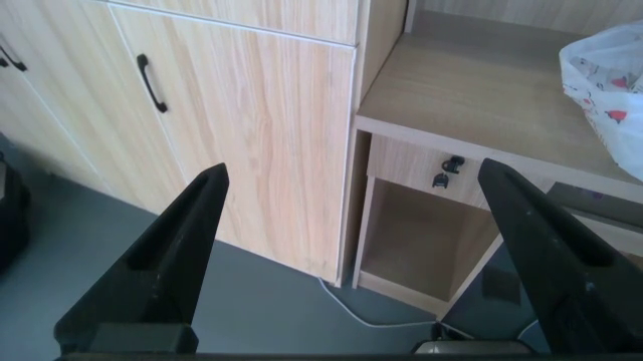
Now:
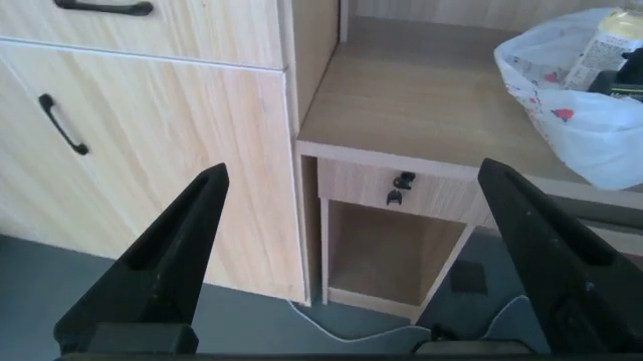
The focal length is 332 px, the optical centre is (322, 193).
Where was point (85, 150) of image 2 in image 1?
[165, 109]
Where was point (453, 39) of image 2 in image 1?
[518, 39]
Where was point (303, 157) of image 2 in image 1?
[359, 132]
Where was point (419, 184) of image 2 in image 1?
[467, 169]
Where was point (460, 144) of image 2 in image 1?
[513, 135]
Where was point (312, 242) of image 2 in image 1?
[352, 221]
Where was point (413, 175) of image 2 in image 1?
[462, 160]
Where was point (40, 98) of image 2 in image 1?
[138, 58]
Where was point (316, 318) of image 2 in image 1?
[344, 299]
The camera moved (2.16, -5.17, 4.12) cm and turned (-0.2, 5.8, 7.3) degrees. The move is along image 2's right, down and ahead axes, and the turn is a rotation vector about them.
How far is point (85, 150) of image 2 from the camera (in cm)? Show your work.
Same point in image 1: (165, 109)
Lens distortion: small
With the camera's turn undone = (165, 109) rotated by (0.2, -5.8, -7.3) degrees = (111, 127)
Parallax in x = 111 − 85 = 26 px
Pixels from centre = 111 − 322 = -211 px
Depth = (focal length × move right − pixels from centre × move ahead) ÷ parallax = (332 × 2.16 − (-211) × 4.12) ÷ 26 = (717.12 − (-869.32)) ÷ 26 = 1586.44 ÷ 26 = 61.0 cm
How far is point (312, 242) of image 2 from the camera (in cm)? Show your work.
Same point in image 1: (352, 221)
Lens distortion: small
With the camera's turn undone = (352, 221) rotated by (0.2, -5.8, -7.3) degrees = (322, 218)
Parallax in y = 218 − 242 = -24 px
Pixels from centre = 218 − 193 = 25 px
Depth = (focal length × move down − pixels from centre × move ahead) ÷ parallax = (332 × (-5.17) − 25 × 4.12) ÷ (-24) = (-1716.44 − 103) ÷ (-24) = -1819.44 ÷ (-24) = 75.8 cm
